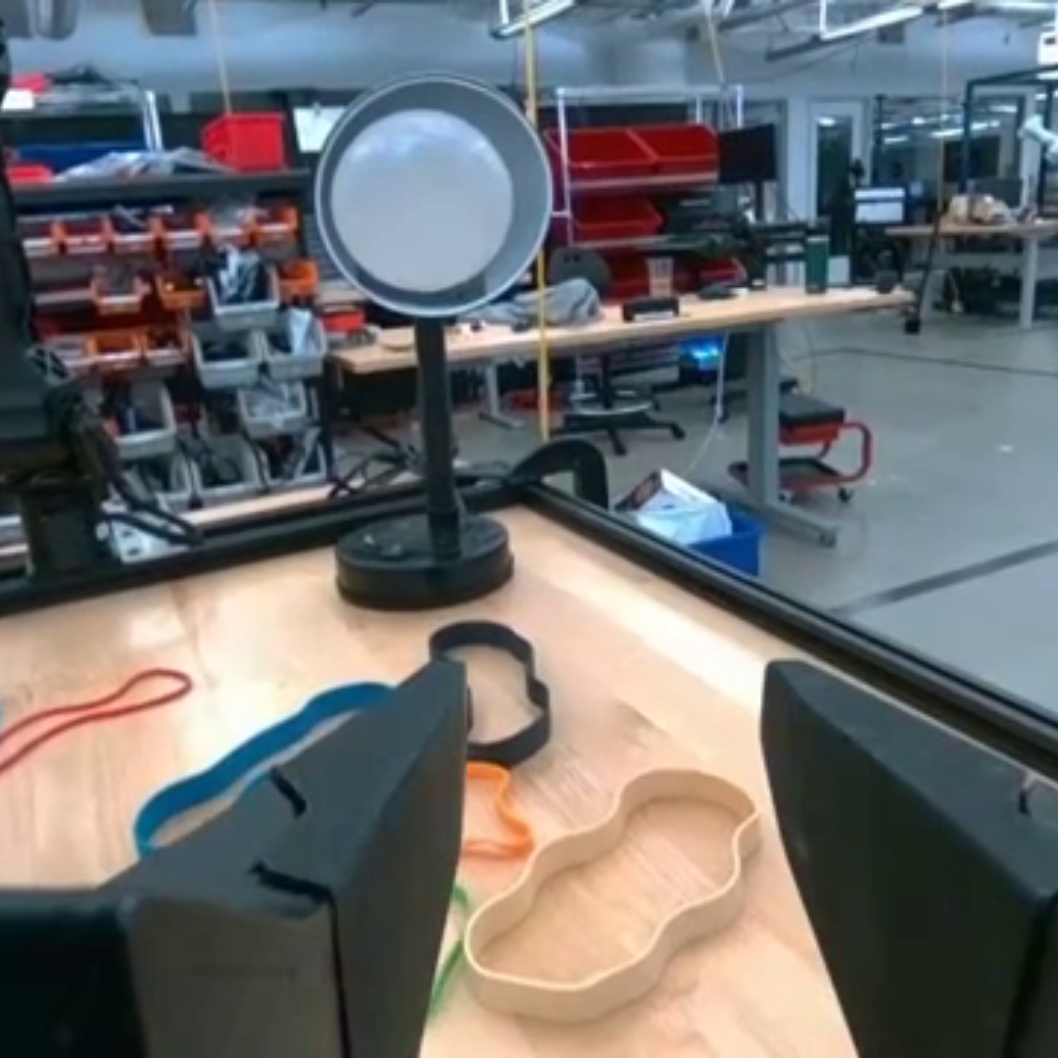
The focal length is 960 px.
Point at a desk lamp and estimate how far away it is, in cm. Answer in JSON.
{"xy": [433, 192], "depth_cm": 49.1}
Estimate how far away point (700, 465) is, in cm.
339.5
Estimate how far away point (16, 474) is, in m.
0.671
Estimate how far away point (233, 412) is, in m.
2.302
